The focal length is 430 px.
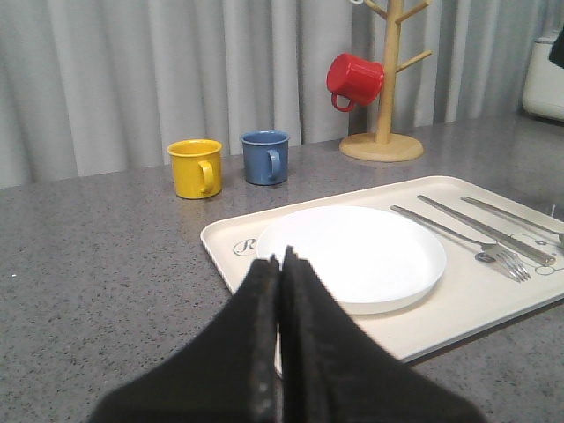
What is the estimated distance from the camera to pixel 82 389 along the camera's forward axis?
30.4 centimetres

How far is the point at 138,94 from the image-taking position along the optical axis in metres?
0.725

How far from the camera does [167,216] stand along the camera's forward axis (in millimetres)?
567

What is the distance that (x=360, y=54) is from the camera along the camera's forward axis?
2.865ft

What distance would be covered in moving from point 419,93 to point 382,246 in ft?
1.880

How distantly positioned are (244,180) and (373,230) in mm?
258

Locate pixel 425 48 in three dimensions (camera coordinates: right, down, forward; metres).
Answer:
(0.297, -0.298, 0.907)

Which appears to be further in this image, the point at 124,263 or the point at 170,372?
the point at 124,263

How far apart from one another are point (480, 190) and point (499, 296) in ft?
0.786

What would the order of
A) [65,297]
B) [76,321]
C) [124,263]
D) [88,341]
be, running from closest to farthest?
[88,341] → [76,321] → [65,297] → [124,263]

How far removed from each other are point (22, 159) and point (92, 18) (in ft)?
0.799

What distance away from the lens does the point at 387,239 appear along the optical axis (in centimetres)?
48.0

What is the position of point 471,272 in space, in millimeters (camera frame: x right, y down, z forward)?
(183, 79, 424)

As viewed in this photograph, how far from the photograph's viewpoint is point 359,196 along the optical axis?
0.594 meters

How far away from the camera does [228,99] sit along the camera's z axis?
0.788m

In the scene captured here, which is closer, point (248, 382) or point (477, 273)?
point (248, 382)

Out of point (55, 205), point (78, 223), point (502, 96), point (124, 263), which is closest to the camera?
point (124, 263)

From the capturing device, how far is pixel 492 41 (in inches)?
37.77

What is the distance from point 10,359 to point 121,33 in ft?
1.697

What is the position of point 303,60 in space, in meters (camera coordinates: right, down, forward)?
(0.040, -0.253, 0.831)

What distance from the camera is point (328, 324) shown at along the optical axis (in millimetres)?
84

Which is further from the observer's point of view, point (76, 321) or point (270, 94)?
point (270, 94)

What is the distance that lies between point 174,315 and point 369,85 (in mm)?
503
